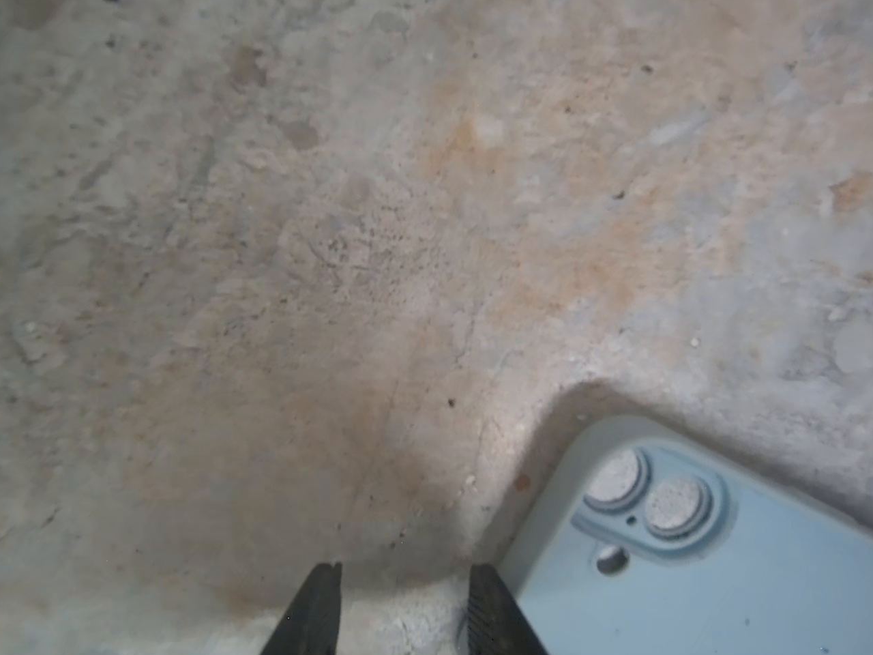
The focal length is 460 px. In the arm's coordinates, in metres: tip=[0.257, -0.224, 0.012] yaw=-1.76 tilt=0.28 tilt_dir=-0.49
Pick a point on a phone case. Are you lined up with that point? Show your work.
Phone case: at (764, 584)
Where the gripper would land: (397, 557)
Offset right in the picture ~ 0.089 m
Offset up in the picture ~ -0.011 m
Picture right, in the arm's axes = (cos(yaw), sin(yaw)) = (cos(-1.76), sin(-1.76)) = (-0.188, -0.982)
Picture up, in the arm's axes = (-sin(yaw), cos(yaw)) = (0.982, -0.188)
Move = offset right * picture right + offset up * picture up = 0.089 * (-0.188, -0.982) + (-0.011) * (0.982, -0.188) = (-0.028, -0.085) m
Goal = tip + move = (0.257, -0.224) + (-0.028, -0.085) = (0.229, -0.309) m
Length of the move = sqrt((-0.028)**2 + (-0.085)**2) = 0.089 m
Lined up (within 0.02 m)? 0.089 >= 0.02, so no
